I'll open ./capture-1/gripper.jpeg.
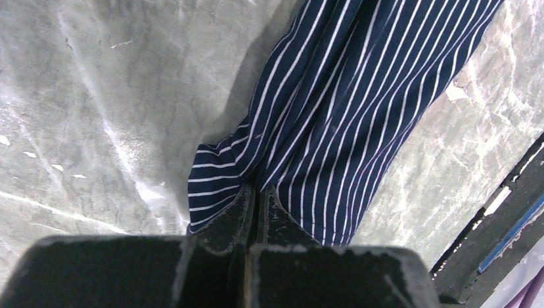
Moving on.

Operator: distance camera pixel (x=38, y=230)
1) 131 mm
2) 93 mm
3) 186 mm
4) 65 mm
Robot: 1
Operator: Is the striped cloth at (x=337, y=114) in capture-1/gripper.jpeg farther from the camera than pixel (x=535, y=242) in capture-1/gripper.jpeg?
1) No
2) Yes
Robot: 1
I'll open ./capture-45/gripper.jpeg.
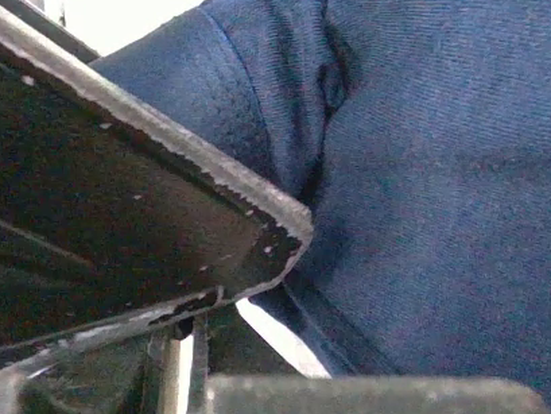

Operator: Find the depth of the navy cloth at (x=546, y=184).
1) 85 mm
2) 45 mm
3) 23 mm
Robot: 1
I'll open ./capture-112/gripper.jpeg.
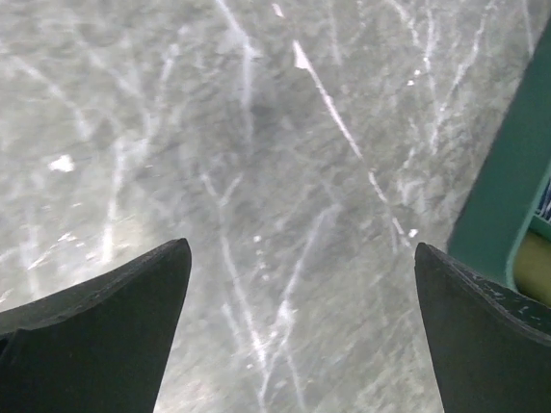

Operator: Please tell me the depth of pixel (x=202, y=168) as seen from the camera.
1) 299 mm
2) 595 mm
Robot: 1
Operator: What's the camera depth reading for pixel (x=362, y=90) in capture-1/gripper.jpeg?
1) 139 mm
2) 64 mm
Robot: 1
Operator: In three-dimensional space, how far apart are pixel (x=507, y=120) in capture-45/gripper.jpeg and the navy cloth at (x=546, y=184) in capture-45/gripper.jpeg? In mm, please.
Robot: 10 mm
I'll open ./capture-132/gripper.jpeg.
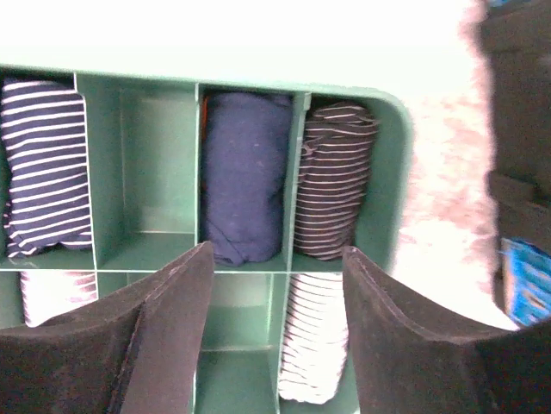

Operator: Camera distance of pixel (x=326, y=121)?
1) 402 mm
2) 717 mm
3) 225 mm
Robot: 3
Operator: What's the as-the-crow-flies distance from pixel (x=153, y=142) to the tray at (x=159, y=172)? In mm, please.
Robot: 23 mm
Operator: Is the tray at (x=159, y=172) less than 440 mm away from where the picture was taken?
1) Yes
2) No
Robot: 1
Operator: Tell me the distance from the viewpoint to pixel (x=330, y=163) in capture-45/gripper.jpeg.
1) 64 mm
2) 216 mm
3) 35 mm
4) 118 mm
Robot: 4
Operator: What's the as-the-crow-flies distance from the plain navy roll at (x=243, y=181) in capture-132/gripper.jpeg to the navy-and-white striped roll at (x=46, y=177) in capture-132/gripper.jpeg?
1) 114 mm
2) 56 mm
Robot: 1
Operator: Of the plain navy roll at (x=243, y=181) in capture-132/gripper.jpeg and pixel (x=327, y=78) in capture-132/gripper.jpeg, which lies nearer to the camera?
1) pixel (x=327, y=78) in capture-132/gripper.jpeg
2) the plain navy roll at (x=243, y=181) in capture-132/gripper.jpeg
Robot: 2
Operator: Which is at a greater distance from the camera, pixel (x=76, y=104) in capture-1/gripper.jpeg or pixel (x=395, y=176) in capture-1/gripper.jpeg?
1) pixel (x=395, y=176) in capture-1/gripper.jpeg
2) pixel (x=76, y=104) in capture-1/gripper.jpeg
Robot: 1
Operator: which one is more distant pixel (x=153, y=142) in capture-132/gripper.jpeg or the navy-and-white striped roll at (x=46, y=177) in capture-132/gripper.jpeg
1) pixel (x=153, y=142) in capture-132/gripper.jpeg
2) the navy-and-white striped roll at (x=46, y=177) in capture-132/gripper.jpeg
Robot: 1
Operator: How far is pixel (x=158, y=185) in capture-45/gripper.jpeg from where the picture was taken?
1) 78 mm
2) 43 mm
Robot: 1
